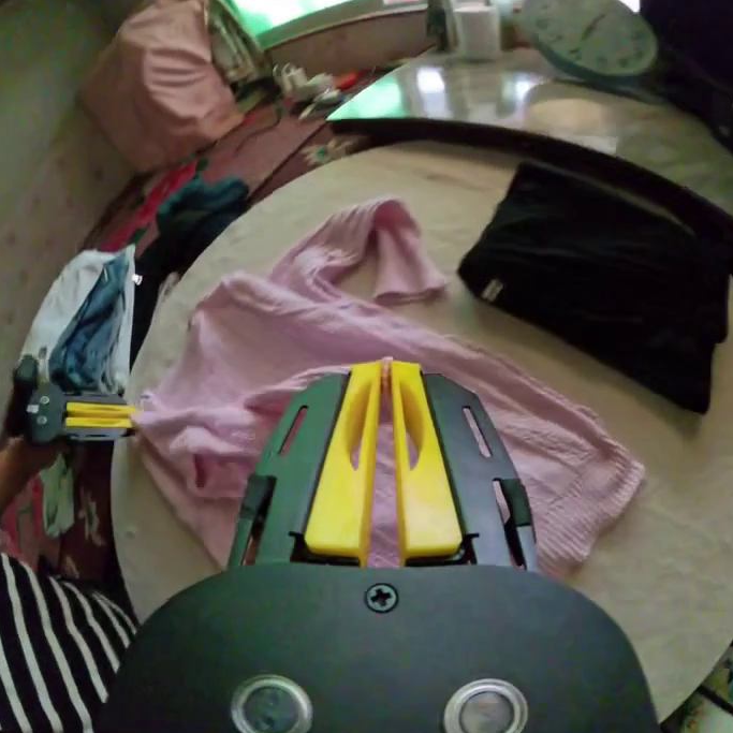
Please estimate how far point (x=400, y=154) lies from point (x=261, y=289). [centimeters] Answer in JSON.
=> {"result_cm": 33.6}
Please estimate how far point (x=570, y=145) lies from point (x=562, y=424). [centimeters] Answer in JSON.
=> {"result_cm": 38.2}
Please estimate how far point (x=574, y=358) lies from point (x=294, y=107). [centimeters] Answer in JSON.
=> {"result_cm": 114.7}
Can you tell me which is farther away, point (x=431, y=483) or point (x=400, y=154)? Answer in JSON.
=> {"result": "point (x=400, y=154)"}
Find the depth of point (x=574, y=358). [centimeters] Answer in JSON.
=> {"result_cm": 25.2}
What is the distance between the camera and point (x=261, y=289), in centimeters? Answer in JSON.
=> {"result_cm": 36.5}
